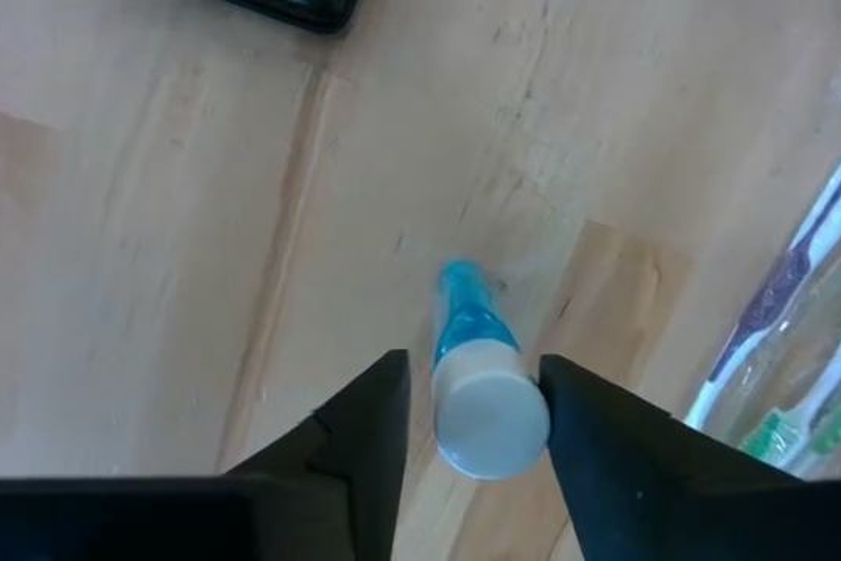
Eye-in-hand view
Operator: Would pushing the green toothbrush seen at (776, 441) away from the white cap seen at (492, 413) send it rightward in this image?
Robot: yes
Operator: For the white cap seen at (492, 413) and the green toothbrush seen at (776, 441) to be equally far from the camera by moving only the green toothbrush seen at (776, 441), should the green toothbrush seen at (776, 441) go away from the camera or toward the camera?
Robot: toward the camera
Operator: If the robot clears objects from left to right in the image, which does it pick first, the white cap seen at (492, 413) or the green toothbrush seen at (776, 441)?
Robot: the white cap
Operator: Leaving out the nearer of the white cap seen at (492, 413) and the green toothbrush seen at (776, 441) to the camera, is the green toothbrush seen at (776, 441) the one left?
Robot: yes
